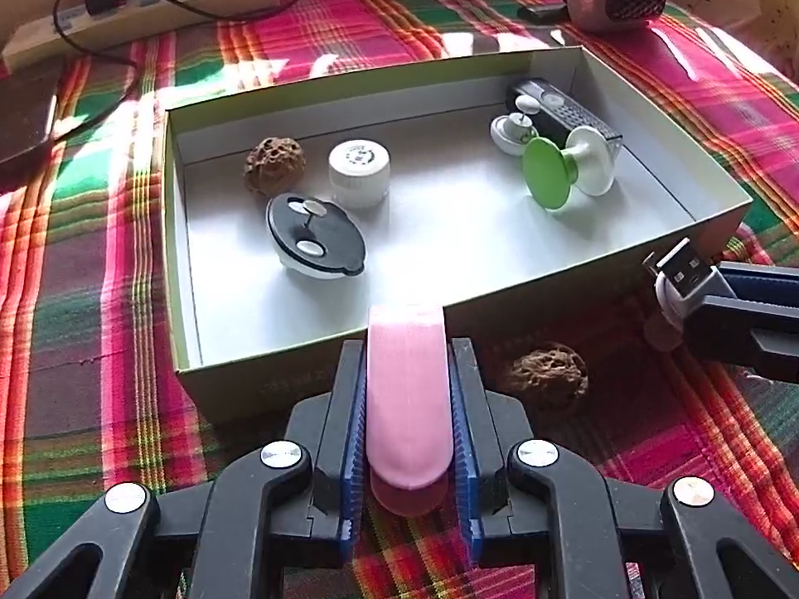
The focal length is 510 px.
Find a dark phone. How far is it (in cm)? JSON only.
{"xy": [5, 132], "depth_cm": 25.3}
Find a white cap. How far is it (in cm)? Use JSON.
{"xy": [360, 172], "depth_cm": 21.7}
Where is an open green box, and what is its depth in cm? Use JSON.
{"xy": [688, 186], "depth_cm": 23.2}
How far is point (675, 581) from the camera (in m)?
0.053
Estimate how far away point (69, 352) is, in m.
0.169
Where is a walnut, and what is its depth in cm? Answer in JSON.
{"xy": [275, 164], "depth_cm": 21.4}
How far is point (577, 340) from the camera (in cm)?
18.5
